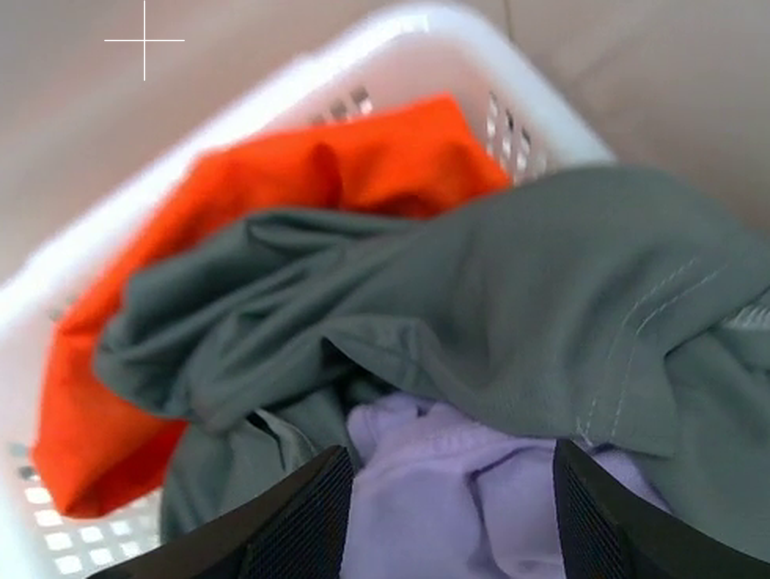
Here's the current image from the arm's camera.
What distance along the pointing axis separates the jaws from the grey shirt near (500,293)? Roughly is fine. around 6 cm
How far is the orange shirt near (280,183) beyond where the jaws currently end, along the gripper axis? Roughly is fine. around 12 cm
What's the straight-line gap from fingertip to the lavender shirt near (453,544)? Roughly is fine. around 4 cm
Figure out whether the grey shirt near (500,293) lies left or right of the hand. right
